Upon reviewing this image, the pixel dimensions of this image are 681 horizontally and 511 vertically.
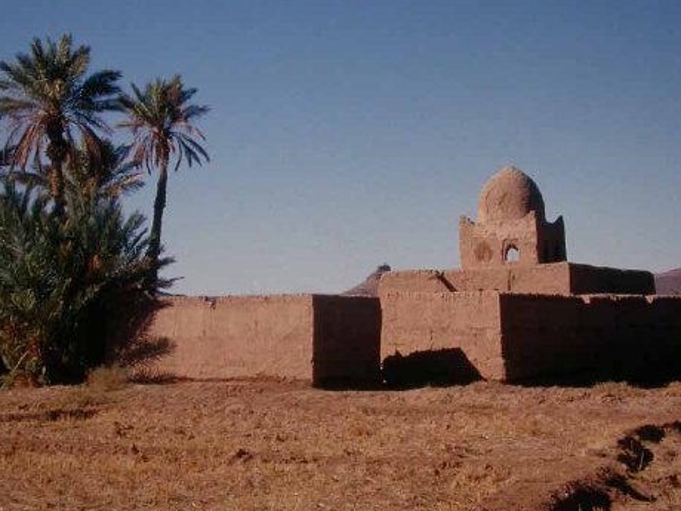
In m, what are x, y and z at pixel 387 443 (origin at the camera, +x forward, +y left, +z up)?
(11.95, -0.63, -2.53)

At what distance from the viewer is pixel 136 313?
21.5 m

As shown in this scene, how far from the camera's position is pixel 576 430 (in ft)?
42.5

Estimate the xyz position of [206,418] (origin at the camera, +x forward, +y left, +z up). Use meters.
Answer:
(15.42, 2.34, -2.84)

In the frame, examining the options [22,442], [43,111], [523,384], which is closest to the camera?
[22,442]

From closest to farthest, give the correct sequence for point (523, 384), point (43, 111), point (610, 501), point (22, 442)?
point (610, 501) → point (22, 442) → point (523, 384) → point (43, 111)

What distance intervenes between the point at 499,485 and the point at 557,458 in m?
1.80

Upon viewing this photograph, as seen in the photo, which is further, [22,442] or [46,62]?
[46,62]

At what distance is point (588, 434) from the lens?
12441mm

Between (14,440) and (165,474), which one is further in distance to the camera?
(14,440)

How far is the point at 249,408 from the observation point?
1620cm

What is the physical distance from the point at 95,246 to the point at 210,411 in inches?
309

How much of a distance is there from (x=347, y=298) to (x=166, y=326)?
186 inches

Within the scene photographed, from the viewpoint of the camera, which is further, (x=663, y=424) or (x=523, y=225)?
(x=523, y=225)

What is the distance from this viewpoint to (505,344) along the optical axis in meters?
17.6

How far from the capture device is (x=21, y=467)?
10253mm

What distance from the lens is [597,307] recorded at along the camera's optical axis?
2049 centimetres

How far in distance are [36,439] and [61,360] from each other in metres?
9.19

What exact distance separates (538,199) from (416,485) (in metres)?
20.7

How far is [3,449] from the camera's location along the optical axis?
38.8 feet

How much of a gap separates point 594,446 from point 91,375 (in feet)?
41.4

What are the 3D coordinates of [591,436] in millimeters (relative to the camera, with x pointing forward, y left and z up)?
(12222, -3434, -2474)

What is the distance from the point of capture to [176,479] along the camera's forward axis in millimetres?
9499
